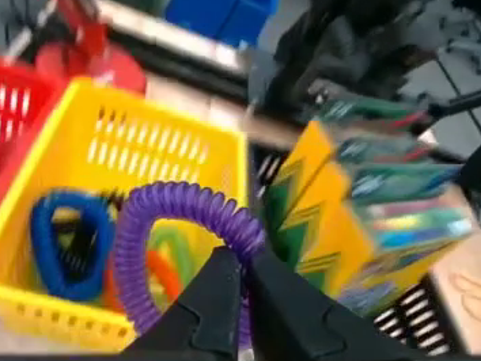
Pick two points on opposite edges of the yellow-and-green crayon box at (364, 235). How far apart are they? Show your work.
Physical span ≈ 9.8 cm
Opposite edges: (277, 177), (424, 274)
Span in pixels = √((424 − 277)² + (274 − 177)²) = 176 px
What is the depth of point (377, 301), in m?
0.25
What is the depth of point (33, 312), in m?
0.18
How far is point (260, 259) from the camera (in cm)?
9.7
